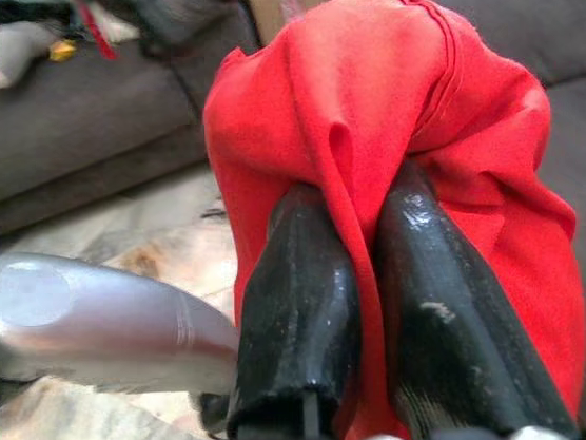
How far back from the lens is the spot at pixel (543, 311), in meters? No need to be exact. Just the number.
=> 0.10
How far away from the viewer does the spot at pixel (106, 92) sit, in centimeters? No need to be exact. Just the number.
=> 89
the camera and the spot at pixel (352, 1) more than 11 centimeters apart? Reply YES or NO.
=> NO
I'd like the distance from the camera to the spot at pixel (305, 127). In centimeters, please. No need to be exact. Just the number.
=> 7
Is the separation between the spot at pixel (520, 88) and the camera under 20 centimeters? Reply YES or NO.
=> YES
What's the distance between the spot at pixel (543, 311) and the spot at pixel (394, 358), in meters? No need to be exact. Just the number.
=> 0.06
